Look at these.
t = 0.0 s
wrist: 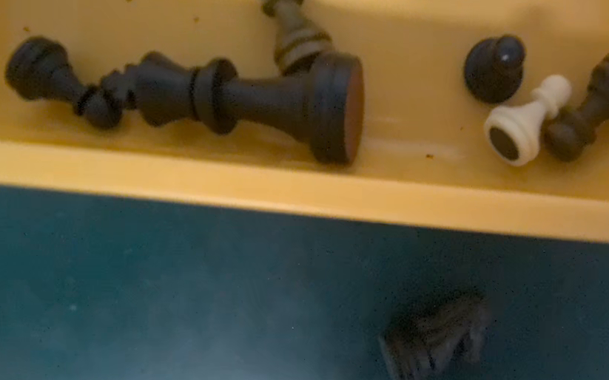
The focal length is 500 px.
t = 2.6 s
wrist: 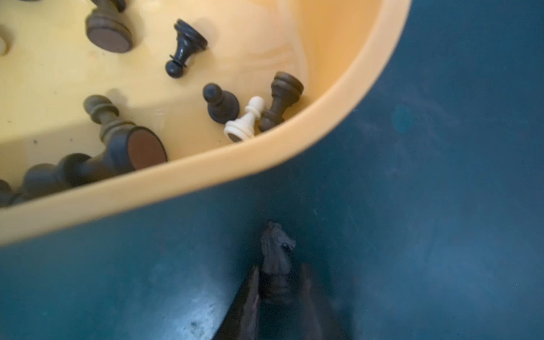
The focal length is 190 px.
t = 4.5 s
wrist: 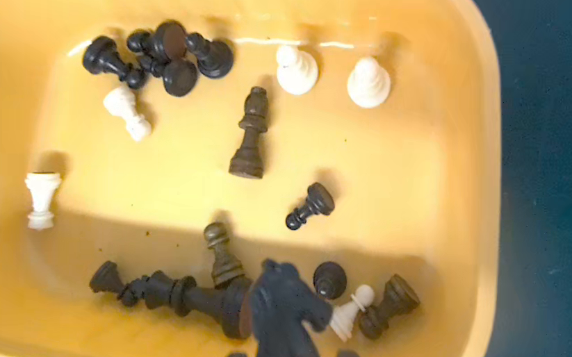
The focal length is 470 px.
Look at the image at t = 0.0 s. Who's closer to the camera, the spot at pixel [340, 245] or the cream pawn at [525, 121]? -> Going with the cream pawn at [525, 121].
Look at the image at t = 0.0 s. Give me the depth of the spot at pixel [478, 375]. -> I'd estimate 13.4 centimeters.
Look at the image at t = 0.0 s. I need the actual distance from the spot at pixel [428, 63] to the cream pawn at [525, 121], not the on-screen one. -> approx 3.1 centimeters
